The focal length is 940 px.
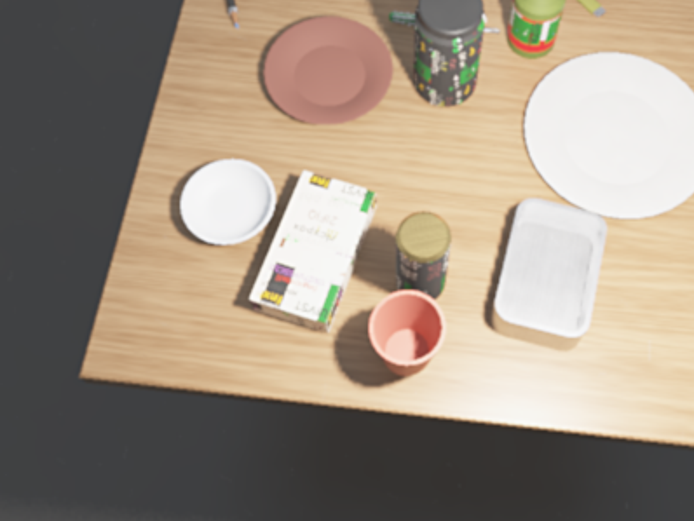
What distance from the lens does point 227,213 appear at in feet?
3.469

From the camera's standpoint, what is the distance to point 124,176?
6.106 feet

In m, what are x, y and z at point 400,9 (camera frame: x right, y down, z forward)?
(0.065, -0.312, 1.149)

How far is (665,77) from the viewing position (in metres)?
1.080

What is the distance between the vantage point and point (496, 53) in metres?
1.120

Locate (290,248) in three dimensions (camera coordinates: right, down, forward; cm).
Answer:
(-5.9, -1.4, 100.3)

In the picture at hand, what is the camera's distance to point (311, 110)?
109.1 centimetres

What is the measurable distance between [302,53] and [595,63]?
13.91 inches

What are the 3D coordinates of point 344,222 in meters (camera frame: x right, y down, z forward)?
(-0.002, -0.041, 1.010)

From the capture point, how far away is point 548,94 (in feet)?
3.546

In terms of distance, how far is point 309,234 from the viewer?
1007 mm

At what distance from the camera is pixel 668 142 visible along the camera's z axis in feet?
3.481

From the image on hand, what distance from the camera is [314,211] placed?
101.6 centimetres

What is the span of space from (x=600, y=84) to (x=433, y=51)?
0.768ft
